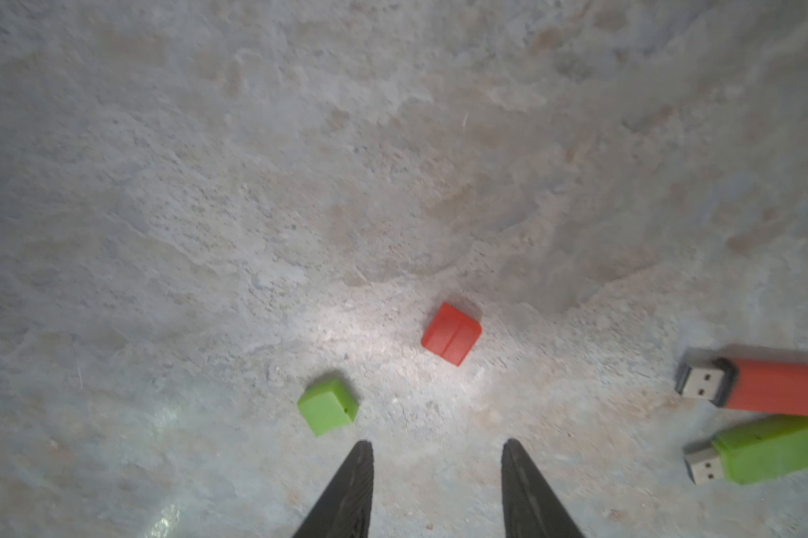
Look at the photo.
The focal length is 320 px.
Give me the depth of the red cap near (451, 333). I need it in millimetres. 114 millimeters.
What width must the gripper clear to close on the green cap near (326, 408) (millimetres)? 20 millimeters.
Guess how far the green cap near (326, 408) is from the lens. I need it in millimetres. 127 millimeters.
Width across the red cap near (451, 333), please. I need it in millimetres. 18 millimeters.
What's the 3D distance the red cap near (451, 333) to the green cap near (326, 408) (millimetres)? 59 millimeters.
